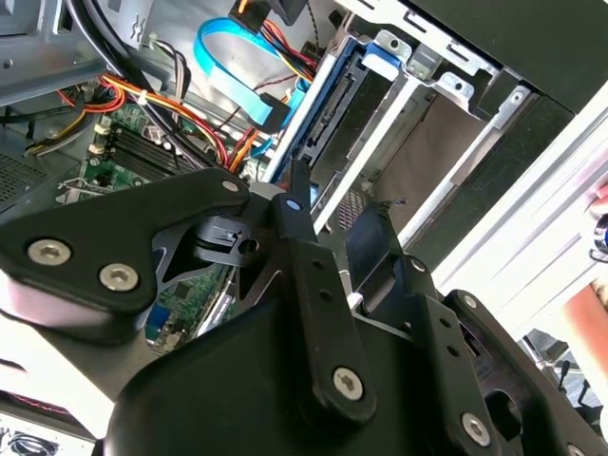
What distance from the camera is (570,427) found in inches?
3.26

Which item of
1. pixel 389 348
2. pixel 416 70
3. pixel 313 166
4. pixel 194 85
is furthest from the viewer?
pixel 194 85

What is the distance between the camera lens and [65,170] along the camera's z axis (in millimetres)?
346

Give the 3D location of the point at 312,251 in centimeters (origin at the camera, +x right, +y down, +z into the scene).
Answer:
(0.2, 0.6, 9.3)

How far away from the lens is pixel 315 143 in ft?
0.639

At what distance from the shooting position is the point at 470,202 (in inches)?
7.22

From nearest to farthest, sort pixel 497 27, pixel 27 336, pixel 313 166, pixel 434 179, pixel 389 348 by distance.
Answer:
1. pixel 27 336
2. pixel 389 348
3. pixel 497 27
4. pixel 313 166
5. pixel 434 179

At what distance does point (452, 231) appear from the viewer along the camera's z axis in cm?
19.2

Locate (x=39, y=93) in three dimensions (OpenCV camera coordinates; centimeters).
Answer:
(-16.0, -8.0, 22.6)

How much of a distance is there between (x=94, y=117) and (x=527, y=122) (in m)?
0.329

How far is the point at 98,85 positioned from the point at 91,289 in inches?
12.11

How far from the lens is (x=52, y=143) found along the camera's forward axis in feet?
1.084

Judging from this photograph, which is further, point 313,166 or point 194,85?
point 194,85

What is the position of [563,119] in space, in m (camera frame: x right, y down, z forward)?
(0.113, -0.046, 0.161)

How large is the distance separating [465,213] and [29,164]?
356 millimetres

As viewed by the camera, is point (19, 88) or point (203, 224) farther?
point (19, 88)

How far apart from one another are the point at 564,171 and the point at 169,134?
354mm

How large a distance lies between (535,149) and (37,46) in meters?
0.270

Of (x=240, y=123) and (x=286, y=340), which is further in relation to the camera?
(x=240, y=123)

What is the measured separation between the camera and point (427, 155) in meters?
0.273

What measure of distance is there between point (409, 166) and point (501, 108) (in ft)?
0.426

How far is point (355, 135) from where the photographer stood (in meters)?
0.192

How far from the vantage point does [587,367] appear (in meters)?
0.599
